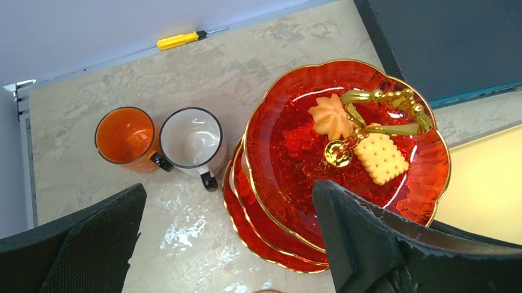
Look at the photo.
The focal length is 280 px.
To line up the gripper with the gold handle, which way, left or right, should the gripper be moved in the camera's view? Right
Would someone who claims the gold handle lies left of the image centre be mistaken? Yes
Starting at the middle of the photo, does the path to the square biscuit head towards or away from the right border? Towards
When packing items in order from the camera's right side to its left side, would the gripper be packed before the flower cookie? No
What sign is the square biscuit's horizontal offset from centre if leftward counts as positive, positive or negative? Negative
